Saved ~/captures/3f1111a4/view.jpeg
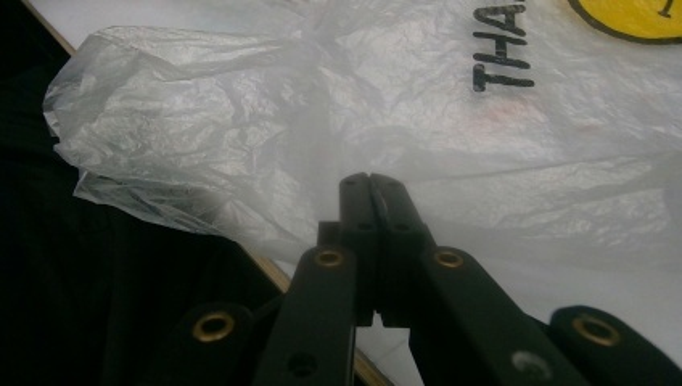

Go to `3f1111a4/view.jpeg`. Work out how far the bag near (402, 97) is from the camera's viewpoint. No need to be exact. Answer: 6 inches.
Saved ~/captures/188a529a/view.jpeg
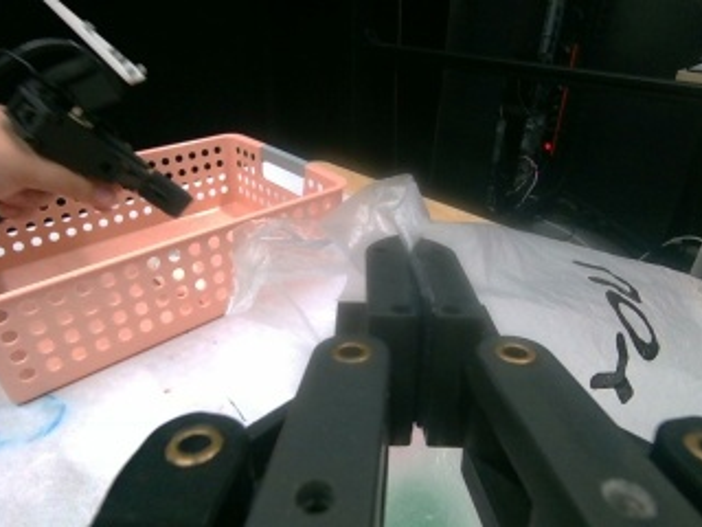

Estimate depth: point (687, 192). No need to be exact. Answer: 58 inches.
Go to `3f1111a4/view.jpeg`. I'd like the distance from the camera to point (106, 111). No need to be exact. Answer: 6 inches.
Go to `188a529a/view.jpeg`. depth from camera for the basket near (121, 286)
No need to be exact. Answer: 13 inches.
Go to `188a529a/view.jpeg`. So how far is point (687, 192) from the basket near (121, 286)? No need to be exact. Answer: 67 inches.
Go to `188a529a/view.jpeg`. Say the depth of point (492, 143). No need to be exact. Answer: 70 inches.
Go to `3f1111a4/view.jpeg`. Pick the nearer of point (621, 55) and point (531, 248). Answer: Point (531, 248).
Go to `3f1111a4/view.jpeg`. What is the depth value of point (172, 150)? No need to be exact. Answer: 5 inches.
